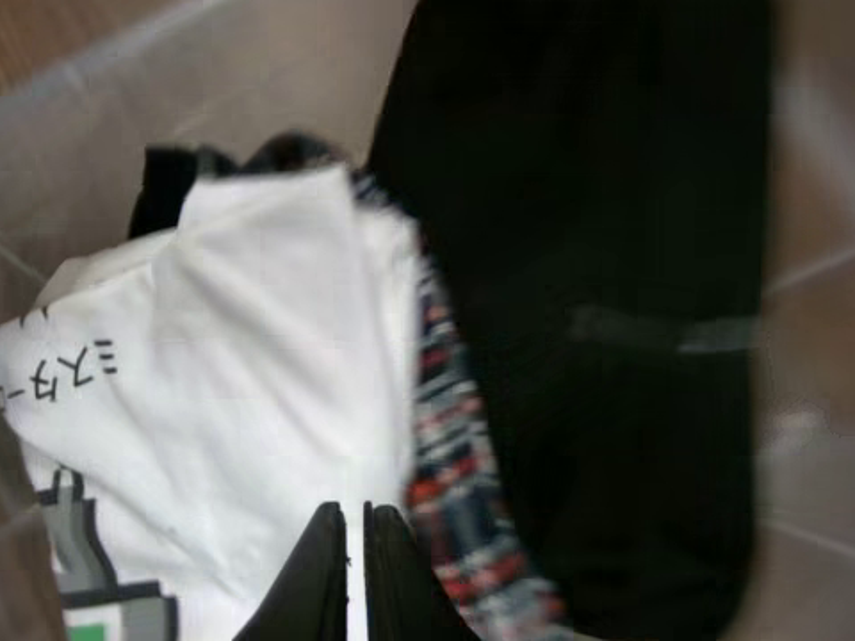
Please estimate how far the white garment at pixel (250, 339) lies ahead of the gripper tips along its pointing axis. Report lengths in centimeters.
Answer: about 8.1 centimeters
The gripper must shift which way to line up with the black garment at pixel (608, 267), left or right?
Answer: right
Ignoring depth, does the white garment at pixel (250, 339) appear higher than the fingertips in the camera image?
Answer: yes
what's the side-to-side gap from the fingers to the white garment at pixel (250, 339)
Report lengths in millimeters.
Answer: 35 millimeters left
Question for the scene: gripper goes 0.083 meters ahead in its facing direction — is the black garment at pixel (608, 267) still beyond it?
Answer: yes
